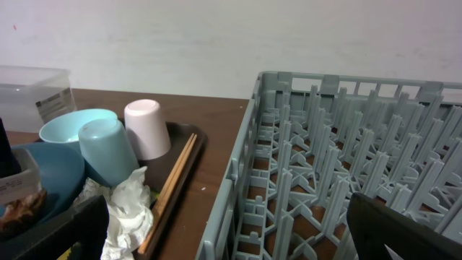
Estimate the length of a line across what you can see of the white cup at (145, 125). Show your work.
Physical span ≈ 10.0 cm
Edges: (138, 100), (154, 158)
Span in pixels = √((154 - 138)² + (158 - 100)²) = 60 px
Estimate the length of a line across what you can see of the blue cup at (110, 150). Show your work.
Physical span ≈ 6.0 cm
Edges: (86, 160), (129, 143)
Span in pixels = √((129 - 86)² + (160 - 143)²) = 46 px
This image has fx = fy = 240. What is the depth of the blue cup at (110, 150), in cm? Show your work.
Distance = focal length · physical span / span in pixels = 240 · 6.0 / 46 = 31.3 cm
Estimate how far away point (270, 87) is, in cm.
48.4
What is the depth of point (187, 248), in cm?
26.0
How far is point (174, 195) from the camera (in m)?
0.32
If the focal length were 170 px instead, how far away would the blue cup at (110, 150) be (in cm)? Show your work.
Distance = focal length · physical span / span in pixels = 170 · 6.0 / 46 = 22.2 cm
